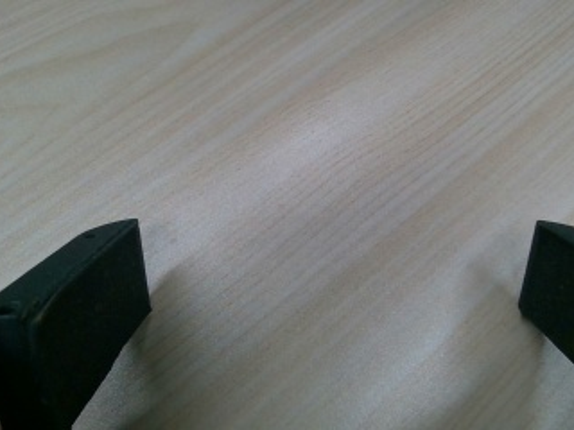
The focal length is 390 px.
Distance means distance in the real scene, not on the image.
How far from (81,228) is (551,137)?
0.193 metres

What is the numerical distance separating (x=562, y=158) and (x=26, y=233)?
0.212 meters

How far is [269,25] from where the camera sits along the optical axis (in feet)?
0.641

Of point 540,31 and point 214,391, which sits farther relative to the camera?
point 540,31

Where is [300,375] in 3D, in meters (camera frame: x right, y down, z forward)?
(0.004, 0.050, 0.122)

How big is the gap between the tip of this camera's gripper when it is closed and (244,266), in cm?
3.9

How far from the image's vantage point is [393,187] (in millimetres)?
151

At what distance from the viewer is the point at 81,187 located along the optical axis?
15.5cm

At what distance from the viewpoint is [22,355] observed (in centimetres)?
6.0

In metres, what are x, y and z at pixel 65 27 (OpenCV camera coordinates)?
(-0.112, -0.095, 0.199)

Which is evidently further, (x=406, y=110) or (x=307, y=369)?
(x=406, y=110)

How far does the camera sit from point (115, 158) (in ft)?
0.528

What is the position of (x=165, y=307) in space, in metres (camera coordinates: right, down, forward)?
(-0.041, 0.031, 0.133)

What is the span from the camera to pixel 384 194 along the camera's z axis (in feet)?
0.492

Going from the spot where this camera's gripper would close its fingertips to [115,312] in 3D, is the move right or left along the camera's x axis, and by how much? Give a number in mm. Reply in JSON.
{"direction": "left", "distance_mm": 49}

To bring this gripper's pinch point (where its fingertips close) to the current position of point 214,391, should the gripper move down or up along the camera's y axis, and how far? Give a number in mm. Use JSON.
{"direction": "down", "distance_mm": 47}

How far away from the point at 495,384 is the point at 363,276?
0.052m

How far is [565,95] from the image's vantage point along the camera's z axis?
17.1 centimetres

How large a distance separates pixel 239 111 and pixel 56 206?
8.2 centimetres

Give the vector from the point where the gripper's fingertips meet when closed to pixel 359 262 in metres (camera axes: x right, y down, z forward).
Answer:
(0.013, 0.009, 0.025)

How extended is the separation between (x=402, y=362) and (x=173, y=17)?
192 millimetres

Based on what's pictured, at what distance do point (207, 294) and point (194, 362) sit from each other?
0.022 meters

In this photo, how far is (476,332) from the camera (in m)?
0.126

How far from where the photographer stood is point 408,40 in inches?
7.47

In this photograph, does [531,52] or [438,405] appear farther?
[531,52]
